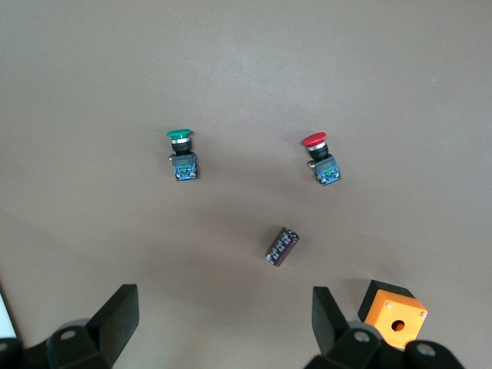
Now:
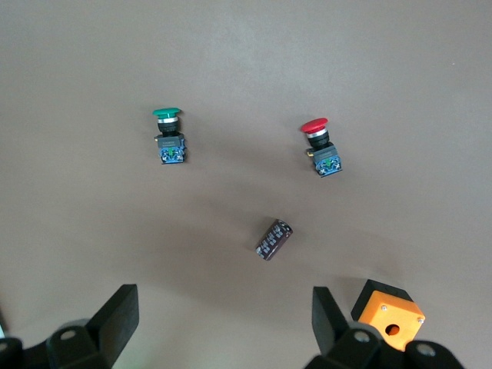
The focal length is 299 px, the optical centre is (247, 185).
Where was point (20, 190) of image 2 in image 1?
[41, 211]
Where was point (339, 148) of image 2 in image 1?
[337, 159]
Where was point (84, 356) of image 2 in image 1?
on the gripper
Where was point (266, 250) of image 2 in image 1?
[275, 257]
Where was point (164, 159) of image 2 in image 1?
[178, 176]
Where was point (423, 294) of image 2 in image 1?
[424, 291]
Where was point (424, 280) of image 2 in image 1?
[424, 277]
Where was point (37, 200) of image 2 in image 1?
[57, 220]
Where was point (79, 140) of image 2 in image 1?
[97, 162]
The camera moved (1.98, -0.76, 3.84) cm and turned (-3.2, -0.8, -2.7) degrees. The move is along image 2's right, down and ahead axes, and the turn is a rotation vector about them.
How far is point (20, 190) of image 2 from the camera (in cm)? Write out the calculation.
Same point in image 1: (41, 211)
Lens distortion: small
Without the rotation = (41, 211) rotated by (3.2, 0.8, 2.7) degrees = (47, 185)
Parallax in x = 47 - 20 = 27 px
Pixels from centre = 47 - 247 = -200 px
Depth = (focal length × move right - pixels from centre × move ahead) / parallax = (299 × 1.98 - (-200) × 3.84) / 27 = (592.02 - (-768)) / 27 = 1360.02 / 27 = 50.4 cm
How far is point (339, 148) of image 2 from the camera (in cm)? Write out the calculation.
Same point in image 1: (337, 159)
Lens distortion: small
Without the rotation = (337, 159) rotated by (3.2, 0.8, 2.7) degrees = (344, 146)
Parallax in x = 344 - 339 = 5 px, too small to triangulate
Depth ≈ 44.2 cm
